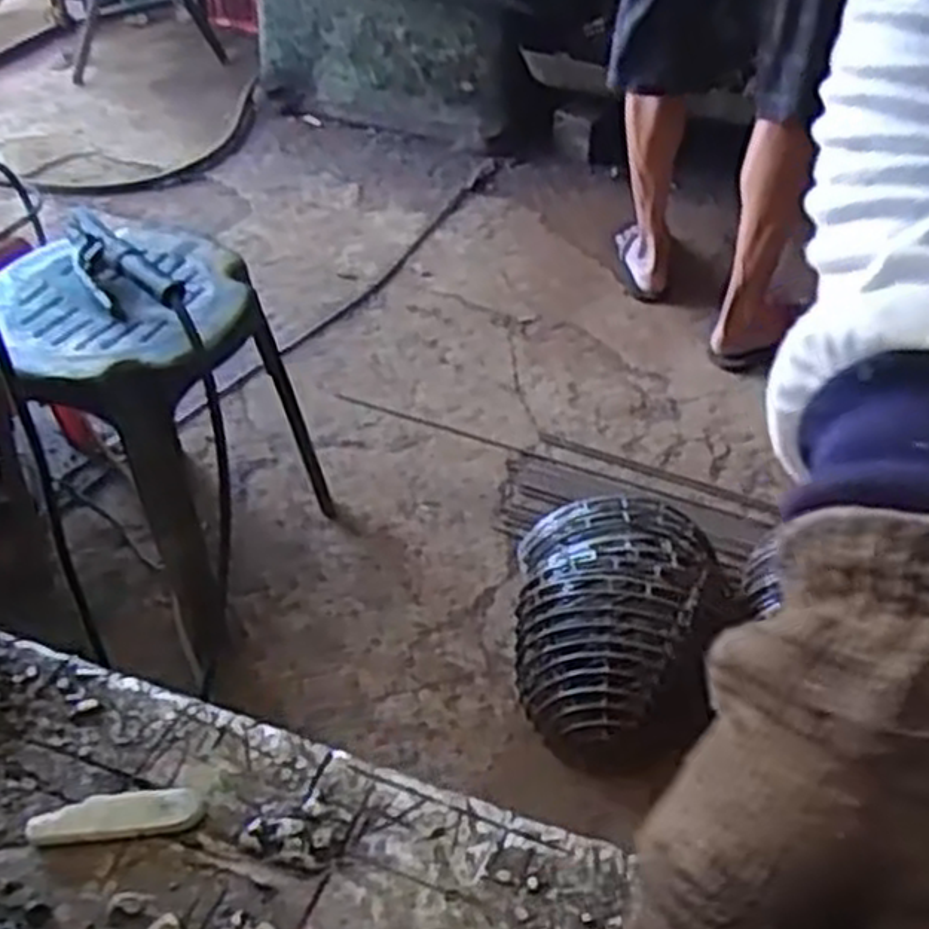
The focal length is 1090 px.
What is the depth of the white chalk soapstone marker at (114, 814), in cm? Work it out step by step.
Opposite edges: (25, 828), (204, 807)
Physical span parallel to the image plane ~ 5.2 cm
Span in the image = sqrt((204 - 25)**2 + (828 - 807)**2) = 180 px
Depth = focal length * physical span / span in the image = 1090 * 5.2 / 180 = 31.5 cm
